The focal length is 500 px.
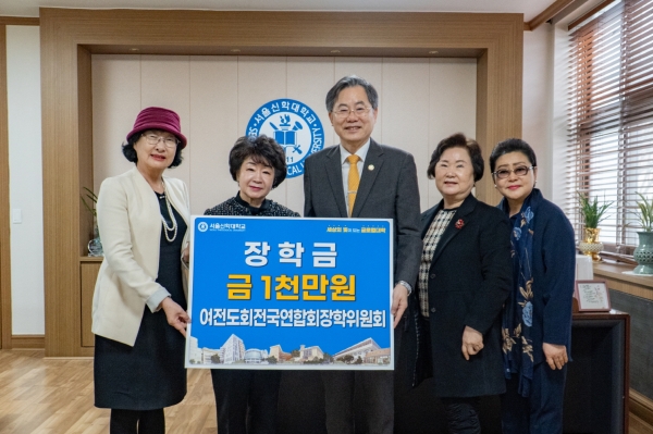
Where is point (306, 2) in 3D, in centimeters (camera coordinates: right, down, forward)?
(-15, -164, 380)

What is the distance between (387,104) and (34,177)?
3.06 meters

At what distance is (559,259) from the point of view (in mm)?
1671

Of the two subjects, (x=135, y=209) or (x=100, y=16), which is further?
(x=100, y=16)

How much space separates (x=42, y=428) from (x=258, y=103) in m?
2.80

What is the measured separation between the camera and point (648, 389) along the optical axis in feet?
9.00

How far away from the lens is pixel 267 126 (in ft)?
14.0

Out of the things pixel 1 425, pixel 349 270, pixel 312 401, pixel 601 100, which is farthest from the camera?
pixel 601 100

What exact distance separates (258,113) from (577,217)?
2810 mm

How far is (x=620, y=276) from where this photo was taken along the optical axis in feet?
9.74

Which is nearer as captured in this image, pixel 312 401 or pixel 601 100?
pixel 312 401

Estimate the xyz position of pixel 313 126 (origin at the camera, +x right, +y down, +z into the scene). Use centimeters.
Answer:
(-11, -77, 426)

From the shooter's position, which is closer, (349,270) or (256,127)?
(349,270)

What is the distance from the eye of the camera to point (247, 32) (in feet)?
12.9

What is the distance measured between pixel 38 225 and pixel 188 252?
3.18 metres

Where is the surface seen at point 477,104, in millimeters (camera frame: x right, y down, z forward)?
(1300, -966, 4289)

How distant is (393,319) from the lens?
1.53 metres

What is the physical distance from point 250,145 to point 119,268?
0.59 m

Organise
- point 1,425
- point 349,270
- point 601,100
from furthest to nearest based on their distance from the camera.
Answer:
point 601,100 → point 1,425 → point 349,270

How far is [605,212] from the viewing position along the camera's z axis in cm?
364

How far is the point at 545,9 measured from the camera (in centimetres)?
392

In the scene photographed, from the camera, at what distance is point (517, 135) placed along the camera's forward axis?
4020 mm

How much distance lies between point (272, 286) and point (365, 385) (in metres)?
0.44
